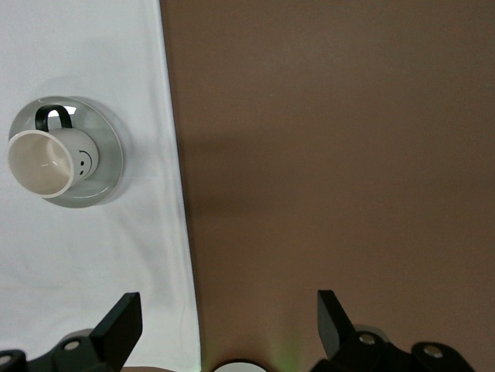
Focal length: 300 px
left/right shift for the dark handle (cm) = left 27.2
the gray plate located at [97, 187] fingertip range (cm) = 42.6
the dark handle along-axis distance ahead of gripper (cm) = 26.3
